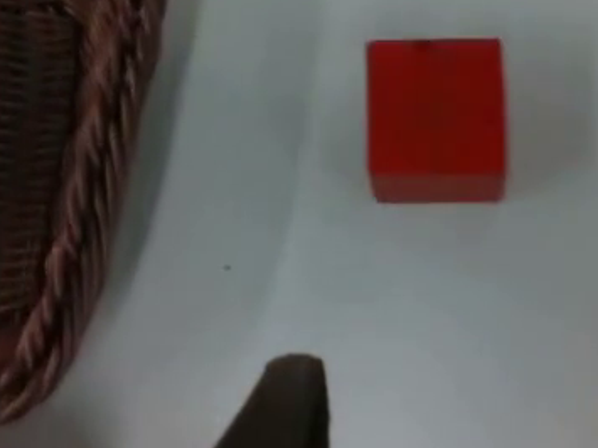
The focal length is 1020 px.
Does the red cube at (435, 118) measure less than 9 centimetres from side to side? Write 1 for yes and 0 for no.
1
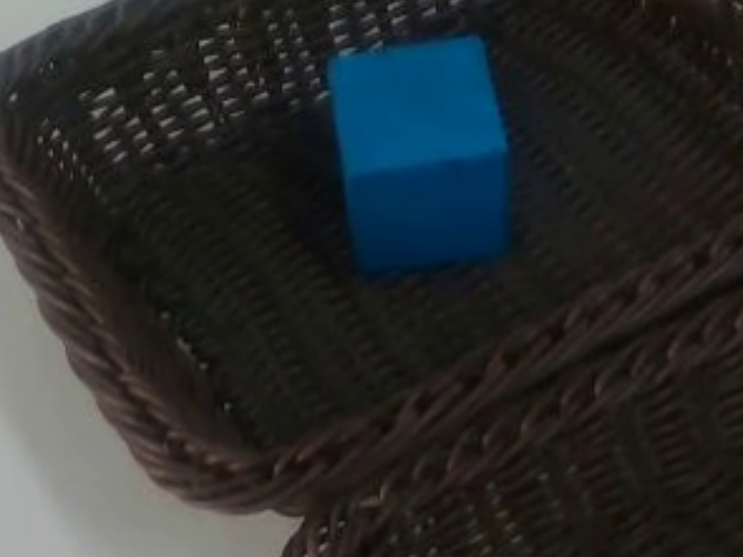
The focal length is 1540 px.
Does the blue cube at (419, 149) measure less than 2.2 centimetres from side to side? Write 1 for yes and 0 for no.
0
